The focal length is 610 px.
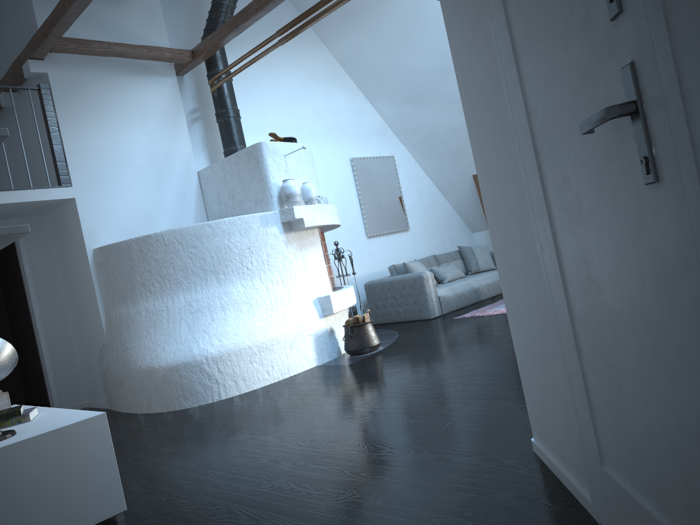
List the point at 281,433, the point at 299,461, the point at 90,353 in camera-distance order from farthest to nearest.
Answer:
the point at 90,353, the point at 281,433, the point at 299,461

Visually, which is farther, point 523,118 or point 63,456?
point 63,456

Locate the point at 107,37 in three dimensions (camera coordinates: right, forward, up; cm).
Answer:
(-255, 638, 236)

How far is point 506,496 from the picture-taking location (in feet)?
7.25

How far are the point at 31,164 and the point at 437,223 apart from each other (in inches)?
239

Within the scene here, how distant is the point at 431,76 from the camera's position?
8557mm

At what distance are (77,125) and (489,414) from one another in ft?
16.2

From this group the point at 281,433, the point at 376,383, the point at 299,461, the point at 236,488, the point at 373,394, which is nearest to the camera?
the point at 236,488

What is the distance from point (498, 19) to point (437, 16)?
257 inches

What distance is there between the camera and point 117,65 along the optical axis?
253 inches

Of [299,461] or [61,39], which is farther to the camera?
[61,39]

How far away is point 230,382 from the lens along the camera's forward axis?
5335 millimetres

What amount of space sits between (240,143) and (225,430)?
3819 millimetres

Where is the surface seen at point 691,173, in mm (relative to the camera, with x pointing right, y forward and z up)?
(534, 947, 139)

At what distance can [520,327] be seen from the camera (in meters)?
2.39

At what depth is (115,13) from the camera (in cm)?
648

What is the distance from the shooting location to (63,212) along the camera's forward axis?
616 cm

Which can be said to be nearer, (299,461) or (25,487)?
(25,487)

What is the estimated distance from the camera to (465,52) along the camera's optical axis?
2319 mm

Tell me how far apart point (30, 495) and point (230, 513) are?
85cm

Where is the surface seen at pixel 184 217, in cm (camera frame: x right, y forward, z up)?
(-183, 670, 50)

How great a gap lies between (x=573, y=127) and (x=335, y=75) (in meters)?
7.98

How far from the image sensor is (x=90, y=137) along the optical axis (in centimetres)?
610
